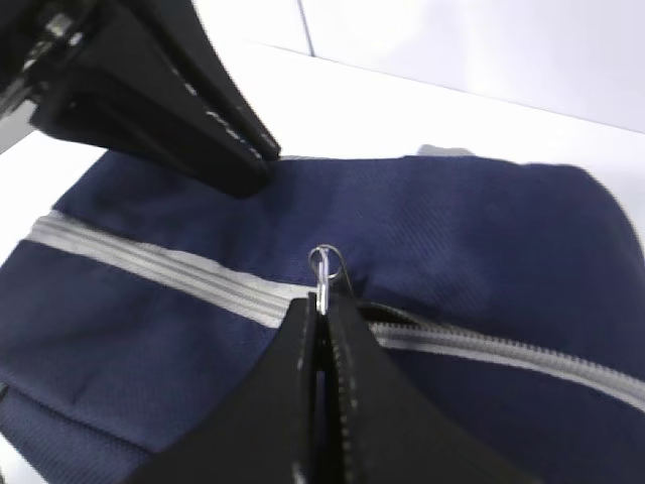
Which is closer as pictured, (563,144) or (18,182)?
(563,144)

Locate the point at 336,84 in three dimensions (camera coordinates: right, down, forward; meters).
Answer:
(0.012, -0.154, 0.548)

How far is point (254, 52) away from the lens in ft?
2.08

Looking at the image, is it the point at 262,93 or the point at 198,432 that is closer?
the point at 198,432

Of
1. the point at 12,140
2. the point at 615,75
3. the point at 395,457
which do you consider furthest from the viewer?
the point at 12,140

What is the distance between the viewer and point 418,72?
50.3 cm

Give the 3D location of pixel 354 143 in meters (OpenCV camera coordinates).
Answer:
(0.029, -0.078, 0.480)

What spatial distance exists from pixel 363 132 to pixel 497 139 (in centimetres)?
12.5

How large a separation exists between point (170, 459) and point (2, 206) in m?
0.59

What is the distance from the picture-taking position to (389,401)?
7.5 centimetres

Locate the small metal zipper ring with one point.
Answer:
[326,264]

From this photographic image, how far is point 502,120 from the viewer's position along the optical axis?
0.45 m

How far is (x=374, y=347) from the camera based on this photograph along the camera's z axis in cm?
9.2

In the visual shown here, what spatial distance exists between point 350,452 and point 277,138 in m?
0.47

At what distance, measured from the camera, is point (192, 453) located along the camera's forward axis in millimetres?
62

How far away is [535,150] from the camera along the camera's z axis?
1.376 ft

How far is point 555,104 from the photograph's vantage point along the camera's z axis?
0.43 metres
